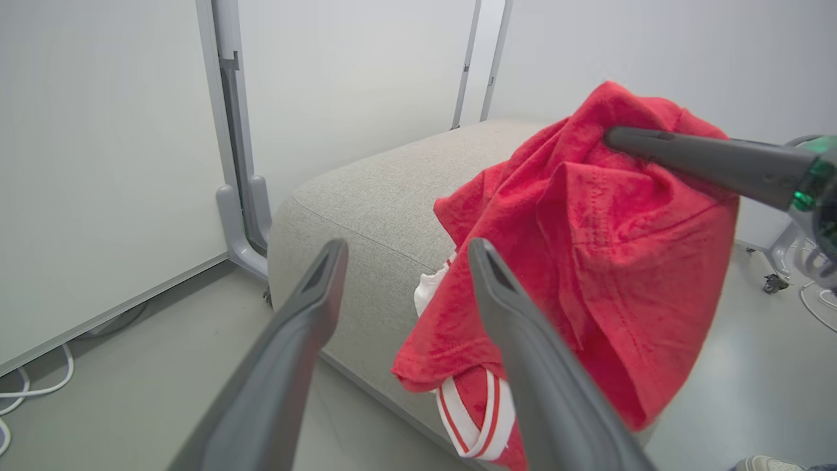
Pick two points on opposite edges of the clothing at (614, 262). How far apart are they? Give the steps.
Real size ≈ 17.6 cm
Edges: (437, 217), (720, 290)
Size in pixels = √((720 - 437)² + (290 - 217)²) = 292 px
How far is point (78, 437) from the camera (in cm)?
44.7
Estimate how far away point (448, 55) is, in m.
1.280
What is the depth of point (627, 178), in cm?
14.9
